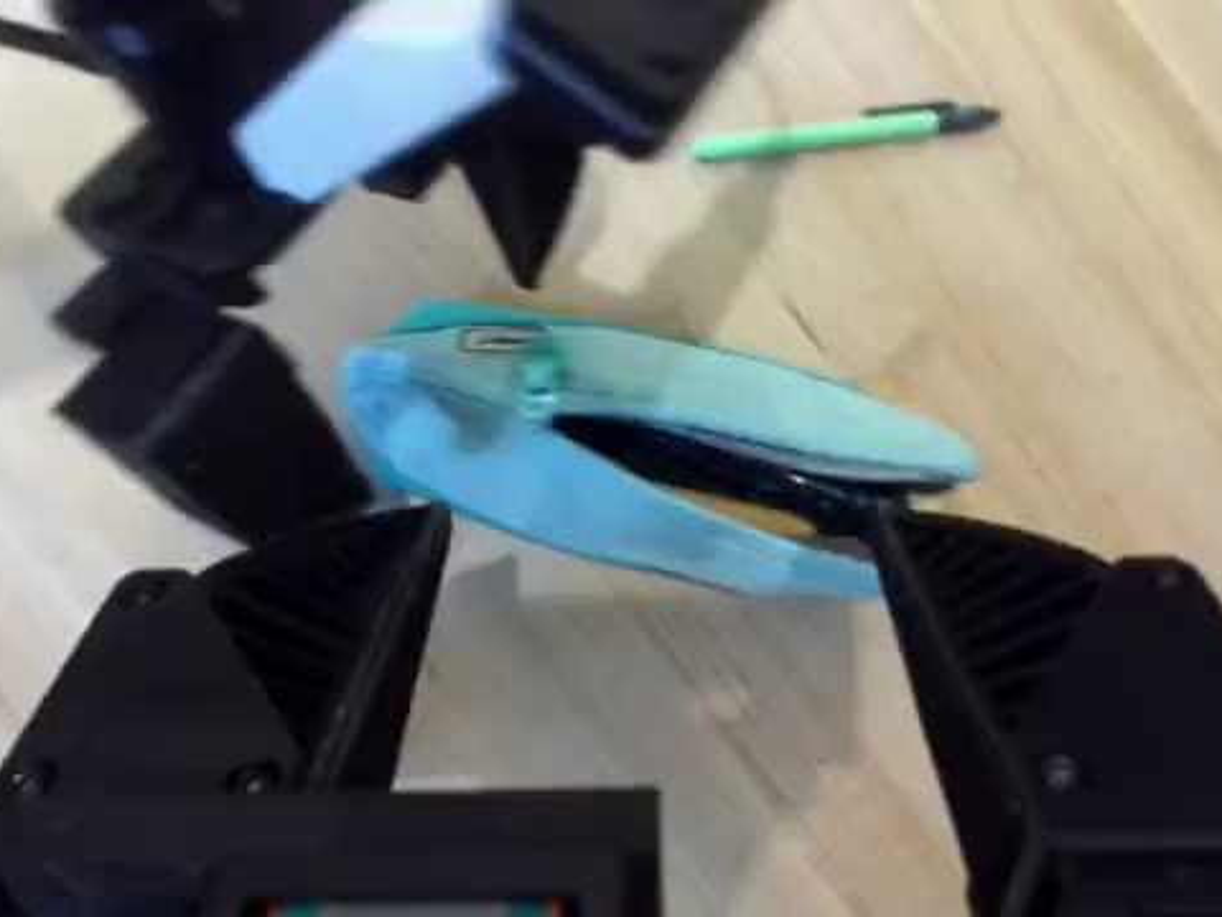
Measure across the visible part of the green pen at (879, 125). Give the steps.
Real size ≈ 14.4 cm
Edges: (693, 148), (996, 112)
Apparent size = √((996 - 693)² + (148 - 112)²) = 305 px
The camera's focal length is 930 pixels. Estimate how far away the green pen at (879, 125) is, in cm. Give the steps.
Depth = focal length × real size / apparent size = 930 × 14.4 / 305 = 43.9 cm
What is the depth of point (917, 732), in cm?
39.3
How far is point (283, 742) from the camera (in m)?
0.115
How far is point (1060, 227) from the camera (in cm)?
43.3
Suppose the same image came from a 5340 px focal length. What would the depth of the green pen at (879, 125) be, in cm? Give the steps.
Depth = focal length × real size / apparent size = 5340 × 14.4 / 305 = 252.1 cm
